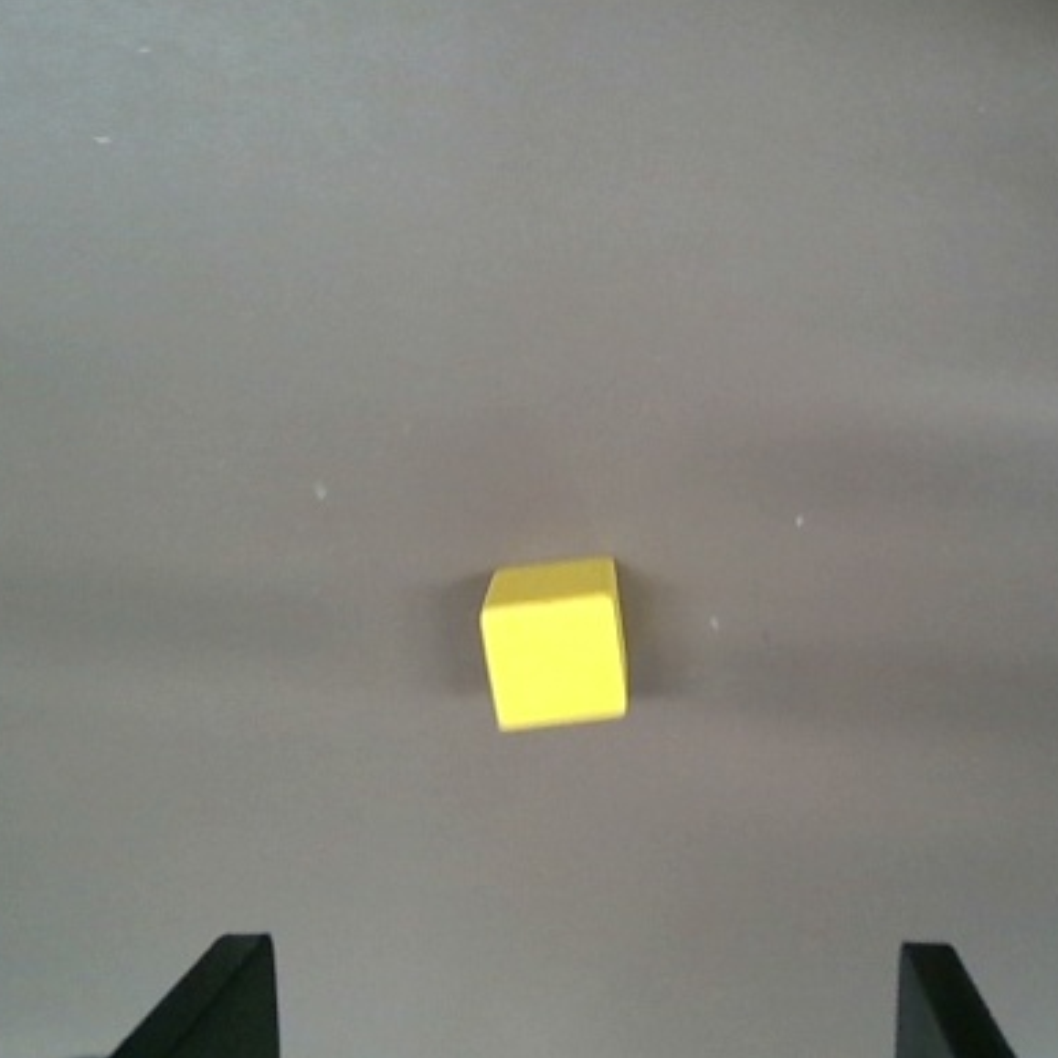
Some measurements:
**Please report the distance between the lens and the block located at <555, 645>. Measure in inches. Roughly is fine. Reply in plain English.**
The distance from the camera to the block located at <555, 645> is 16 inches.

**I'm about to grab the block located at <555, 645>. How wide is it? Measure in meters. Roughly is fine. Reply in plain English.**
The estimated width of the block located at <555, 645> is 0.05 meters.

